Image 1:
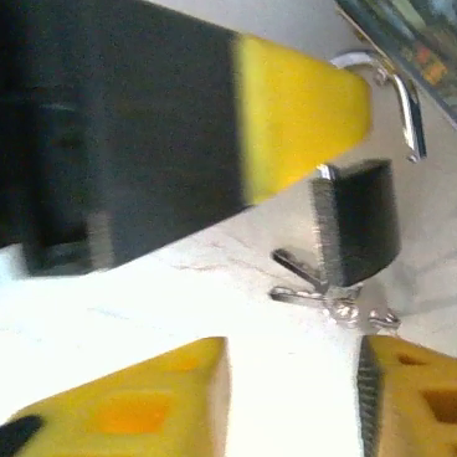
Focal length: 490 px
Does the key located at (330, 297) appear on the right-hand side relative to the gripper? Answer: Yes
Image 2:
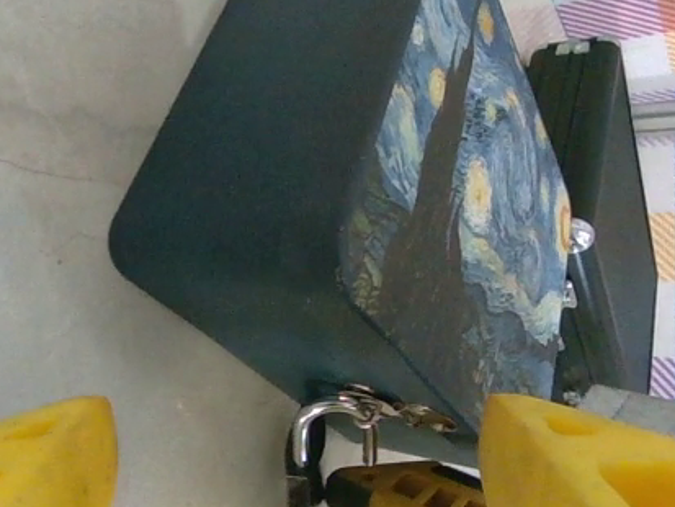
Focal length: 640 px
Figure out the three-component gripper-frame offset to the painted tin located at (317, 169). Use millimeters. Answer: 5 mm right, 13 mm up, 64 mm forward
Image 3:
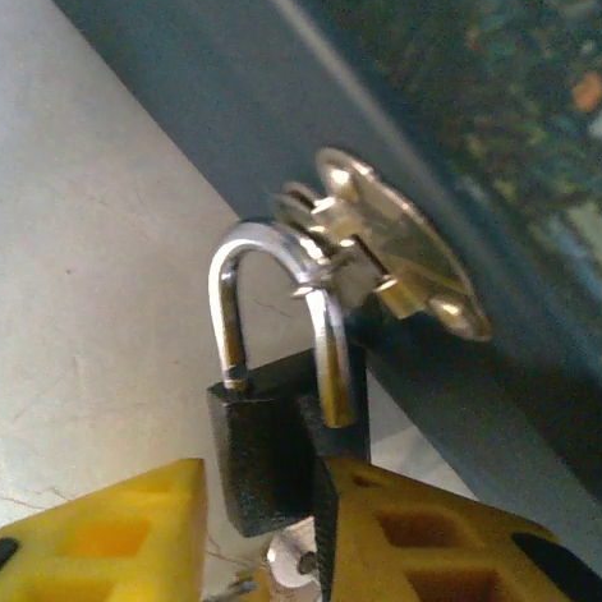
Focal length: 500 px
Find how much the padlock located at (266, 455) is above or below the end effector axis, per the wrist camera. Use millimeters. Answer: 10 mm up
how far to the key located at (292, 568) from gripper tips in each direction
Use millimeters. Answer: 7 mm right, 29 mm down, 4 mm forward
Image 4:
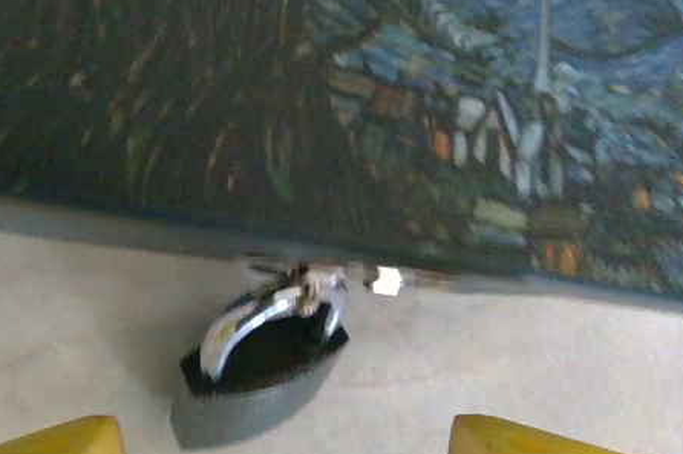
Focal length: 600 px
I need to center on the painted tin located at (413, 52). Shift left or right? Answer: Right
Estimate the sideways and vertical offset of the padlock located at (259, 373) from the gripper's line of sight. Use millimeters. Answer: 4 mm left, 3 mm up
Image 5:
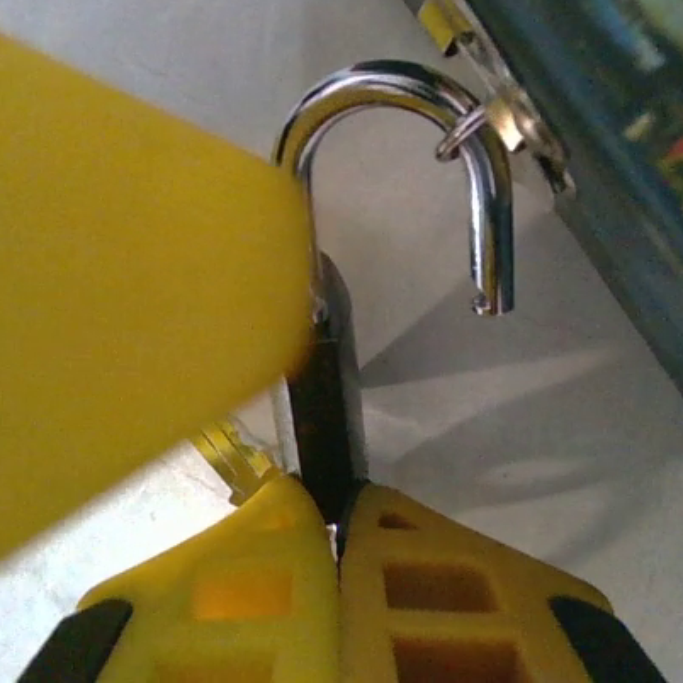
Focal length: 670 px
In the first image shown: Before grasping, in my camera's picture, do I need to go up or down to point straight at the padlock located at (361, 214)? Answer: Up
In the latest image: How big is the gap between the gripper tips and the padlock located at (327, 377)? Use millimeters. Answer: Approx. 23 mm
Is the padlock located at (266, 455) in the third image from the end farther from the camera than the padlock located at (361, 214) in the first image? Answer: No
